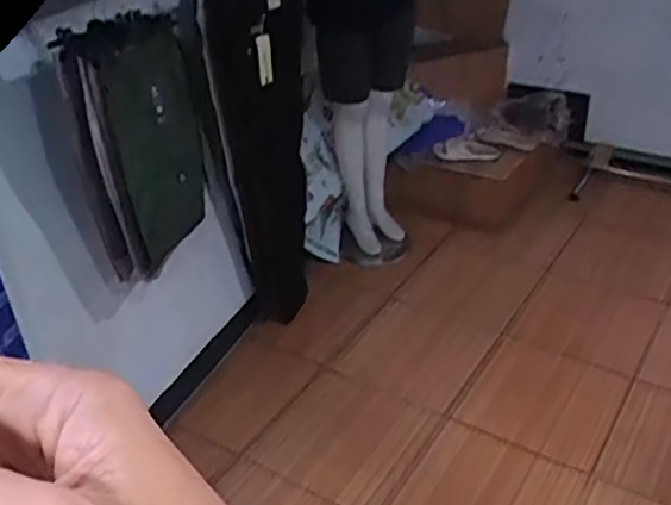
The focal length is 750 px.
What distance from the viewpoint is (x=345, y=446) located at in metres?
1.978

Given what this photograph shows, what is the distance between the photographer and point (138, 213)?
1.613 m

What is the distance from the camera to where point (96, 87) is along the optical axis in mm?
1459

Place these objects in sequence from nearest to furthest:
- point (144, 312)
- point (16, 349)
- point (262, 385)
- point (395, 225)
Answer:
point (16, 349) < point (144, 312) < point (262, 385) < point (395, 225)

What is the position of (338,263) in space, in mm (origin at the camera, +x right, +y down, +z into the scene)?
(10, 39, 2572)

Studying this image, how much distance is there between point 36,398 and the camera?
18.7cm

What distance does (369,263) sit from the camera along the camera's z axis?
264.3 cm

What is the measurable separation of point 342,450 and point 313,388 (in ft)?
0.835

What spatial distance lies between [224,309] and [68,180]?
66.1 cm

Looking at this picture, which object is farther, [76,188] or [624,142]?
[624,142]

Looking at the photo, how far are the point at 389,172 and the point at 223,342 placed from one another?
0.965 m

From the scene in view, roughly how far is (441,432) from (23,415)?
1808mm

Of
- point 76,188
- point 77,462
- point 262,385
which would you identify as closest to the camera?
point 77,462

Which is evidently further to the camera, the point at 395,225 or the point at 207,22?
the point at 395,225

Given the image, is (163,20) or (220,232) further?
(220,232)

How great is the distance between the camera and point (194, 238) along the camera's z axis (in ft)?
6.854

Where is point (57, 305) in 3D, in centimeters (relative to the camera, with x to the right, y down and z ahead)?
(-67.3, 12.8, 181.1)

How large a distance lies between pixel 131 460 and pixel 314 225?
7.608 feet

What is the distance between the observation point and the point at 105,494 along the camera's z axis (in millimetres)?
169

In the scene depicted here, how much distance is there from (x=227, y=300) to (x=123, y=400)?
80.41 inches

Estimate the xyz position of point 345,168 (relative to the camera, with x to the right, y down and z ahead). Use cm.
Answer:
(3.5, -28.7, 255.6)

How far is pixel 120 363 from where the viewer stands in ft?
6.364

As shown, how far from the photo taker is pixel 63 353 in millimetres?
1832
